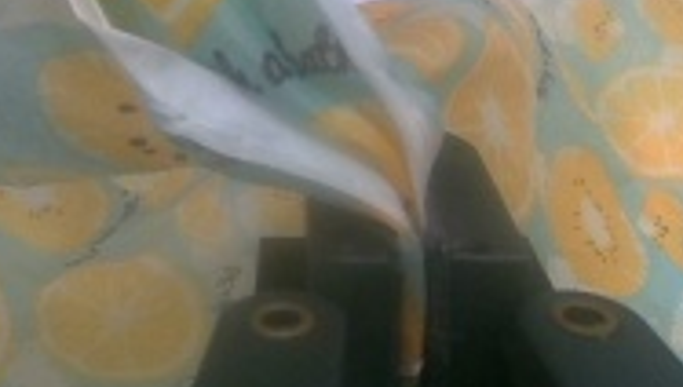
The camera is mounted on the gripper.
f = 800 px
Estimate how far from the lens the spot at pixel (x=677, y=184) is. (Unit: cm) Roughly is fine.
about 27 cm
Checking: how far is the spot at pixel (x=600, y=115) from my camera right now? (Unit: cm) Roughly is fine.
about 29 cm
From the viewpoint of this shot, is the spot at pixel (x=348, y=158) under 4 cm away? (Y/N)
N
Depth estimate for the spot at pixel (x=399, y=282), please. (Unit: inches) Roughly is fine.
about 3 in
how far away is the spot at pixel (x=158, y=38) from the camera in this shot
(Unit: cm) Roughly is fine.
about 9 cm
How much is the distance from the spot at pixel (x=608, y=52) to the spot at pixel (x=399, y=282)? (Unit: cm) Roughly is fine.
about 25 cm
